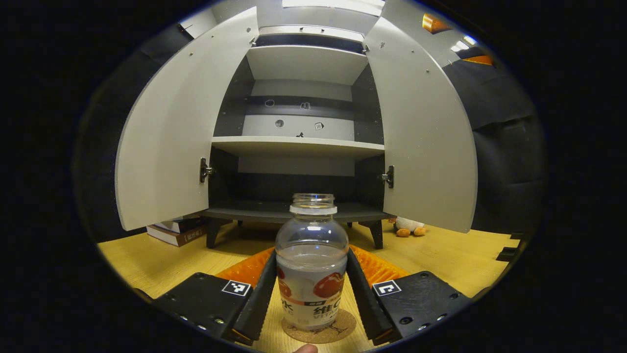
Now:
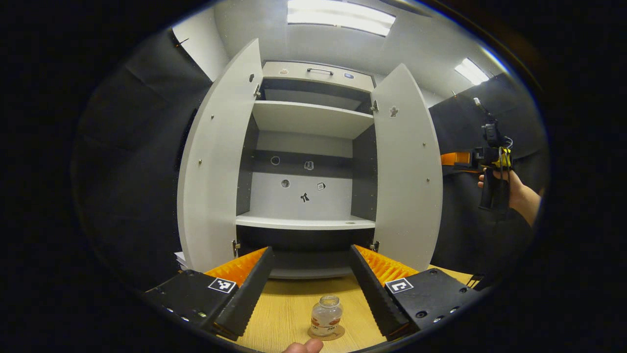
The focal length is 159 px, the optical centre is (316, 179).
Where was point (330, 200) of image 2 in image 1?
hidden
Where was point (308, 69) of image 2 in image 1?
[302, 28]
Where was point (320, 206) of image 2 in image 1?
hidden
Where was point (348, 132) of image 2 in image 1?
[345, 77]
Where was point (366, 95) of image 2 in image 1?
[358, 44]
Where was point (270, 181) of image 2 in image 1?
[263, 121]
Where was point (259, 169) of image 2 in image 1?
[253, 111]
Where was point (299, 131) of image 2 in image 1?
[294, 77]
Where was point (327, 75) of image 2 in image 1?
[319, 30]
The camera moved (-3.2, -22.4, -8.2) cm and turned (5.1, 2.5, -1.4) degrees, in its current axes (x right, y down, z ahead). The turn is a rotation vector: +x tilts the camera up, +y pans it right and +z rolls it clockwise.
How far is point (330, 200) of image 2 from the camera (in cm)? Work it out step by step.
Same point in image 1: hidden, so can't triangulate
Depth by eye ≈ 72.7 cm
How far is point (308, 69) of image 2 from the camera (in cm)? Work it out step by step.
Same point in image 1: (302, 28)
Lens distortion: too large to triangulate
Depth by eye ≈ 50.7 cm
